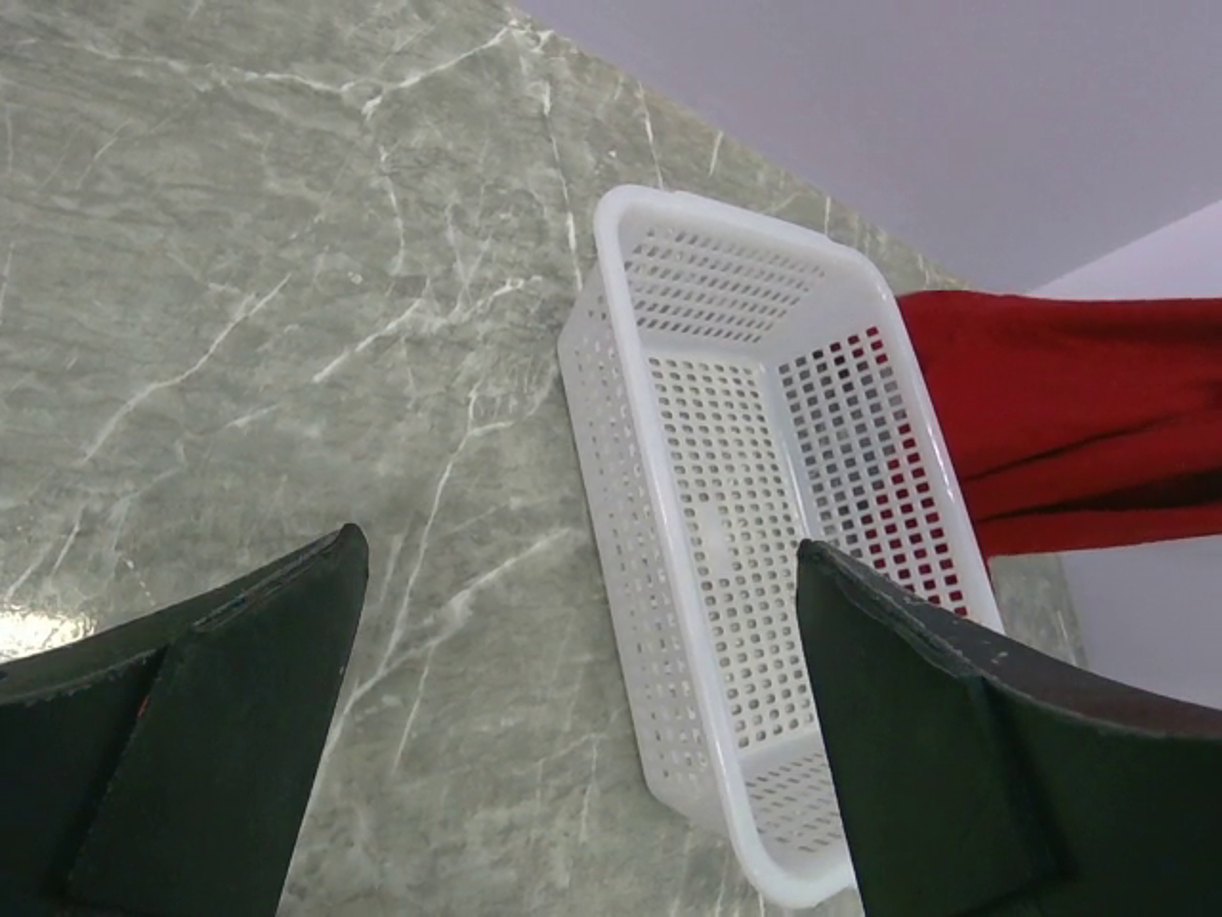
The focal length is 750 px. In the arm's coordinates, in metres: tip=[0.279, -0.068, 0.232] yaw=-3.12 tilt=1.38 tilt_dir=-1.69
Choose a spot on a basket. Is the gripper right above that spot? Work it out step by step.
Basket: pixel (753, 415)
Where the gripper would land: (278, 690)
Gap right in the image: about 0.291 m
Gap up in the image: about 0.226 m
Image right, in the arm's axes = (cos(yaw), sin(yaw)) = (cos(-3.12), sin(-3.12)) = (-1.000, -0.022)
Image up, in the arm's axes = (-sin(yaw), cos(yaw)) = (0.022, -1.000)
Move = gap right * image right + gap up * image up = 0.291 * (-1.000, -0.022) + 0.226 * (0.022, -1.000) = (-0.286, -0.232) m
New position = tip + move = (0.279, -0.068) + (-0.286, -0.232) = (-0.007, -0.300) m
Length of the move = sqrt((-0.286)^2 + (-0.232)^2) = 0.368 m
Lined up (within 0.02 m)? 0.368 >= 0.02, so no
